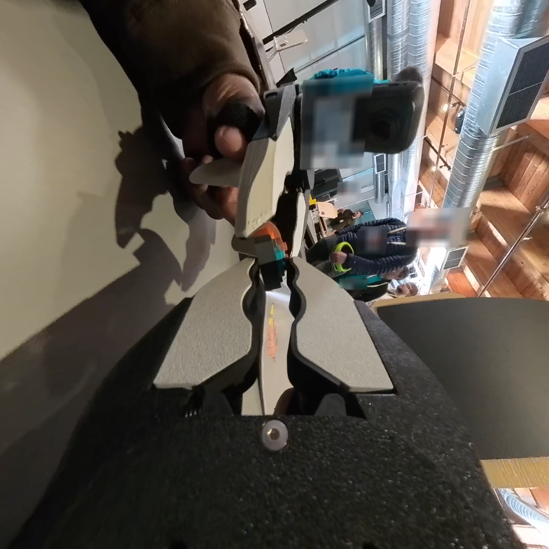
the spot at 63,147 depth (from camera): 12.2 cm
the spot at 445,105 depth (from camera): 376.2 cm
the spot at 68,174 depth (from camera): 12.1 cm
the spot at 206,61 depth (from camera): 17.3 cm
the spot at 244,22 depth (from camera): 31.7 cm
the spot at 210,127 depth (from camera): 17.5 cm
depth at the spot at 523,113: 209.9 cm
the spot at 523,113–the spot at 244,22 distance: 312.4 cm
